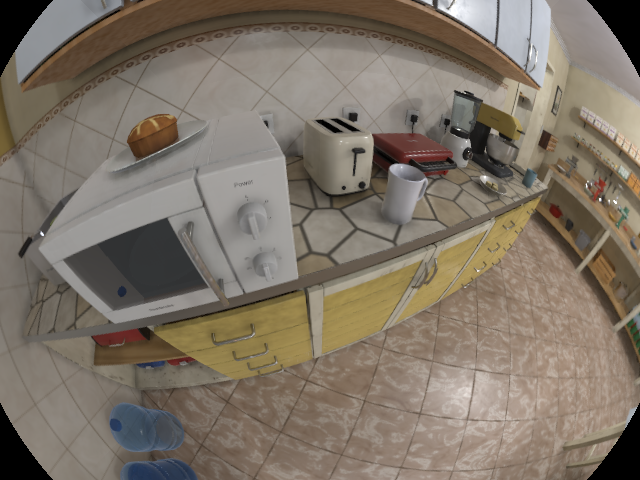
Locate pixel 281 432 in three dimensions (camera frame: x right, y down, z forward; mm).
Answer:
(-200, 1000, 798)

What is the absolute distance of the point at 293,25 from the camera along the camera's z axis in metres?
0.490

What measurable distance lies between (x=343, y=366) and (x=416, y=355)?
45.3 centimetres

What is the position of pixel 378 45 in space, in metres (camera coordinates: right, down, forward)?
(0.243, -0.808, 0.618)

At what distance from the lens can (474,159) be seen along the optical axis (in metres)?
0.943

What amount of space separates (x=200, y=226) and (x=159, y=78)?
2.256 feet

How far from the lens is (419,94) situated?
0.835m

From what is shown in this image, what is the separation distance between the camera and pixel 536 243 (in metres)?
1.751

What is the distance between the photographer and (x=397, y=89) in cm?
79.2

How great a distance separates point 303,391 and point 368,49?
1.661 m

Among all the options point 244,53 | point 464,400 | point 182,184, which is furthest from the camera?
point 464,400

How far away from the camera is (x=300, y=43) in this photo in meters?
0.550

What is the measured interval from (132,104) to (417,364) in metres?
1.853

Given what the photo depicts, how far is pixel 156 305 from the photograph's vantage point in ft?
1.065

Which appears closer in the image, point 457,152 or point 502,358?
point 457,152

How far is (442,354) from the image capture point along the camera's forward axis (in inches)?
42.42

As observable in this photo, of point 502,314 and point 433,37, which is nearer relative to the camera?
point 433,37

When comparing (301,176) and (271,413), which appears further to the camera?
(271,413)

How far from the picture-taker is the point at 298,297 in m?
0.531

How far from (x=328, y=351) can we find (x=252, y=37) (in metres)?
1.421

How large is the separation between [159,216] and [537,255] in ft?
10.155

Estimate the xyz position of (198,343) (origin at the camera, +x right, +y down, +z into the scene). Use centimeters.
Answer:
(-36.7, 31.2, 53.0)

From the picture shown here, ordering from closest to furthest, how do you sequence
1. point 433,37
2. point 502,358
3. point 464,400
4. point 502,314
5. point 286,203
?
point 286,203 → point 433,37 → point 464,400 → point 502,358 → point 502,314
